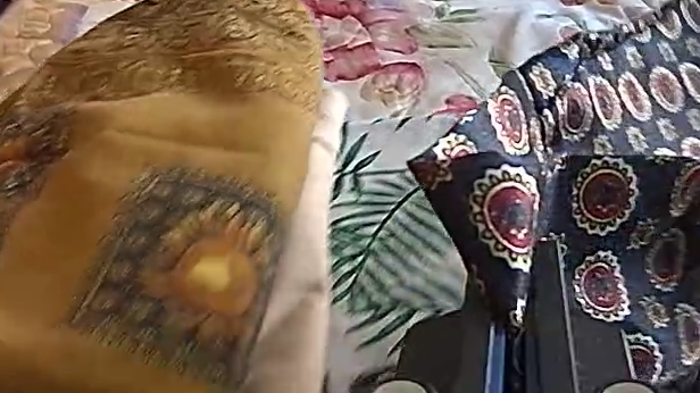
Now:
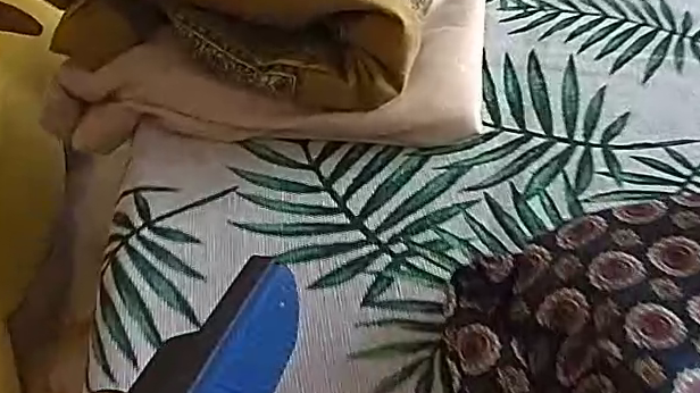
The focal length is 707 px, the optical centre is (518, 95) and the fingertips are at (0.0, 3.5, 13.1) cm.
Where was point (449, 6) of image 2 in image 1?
[280, 335]
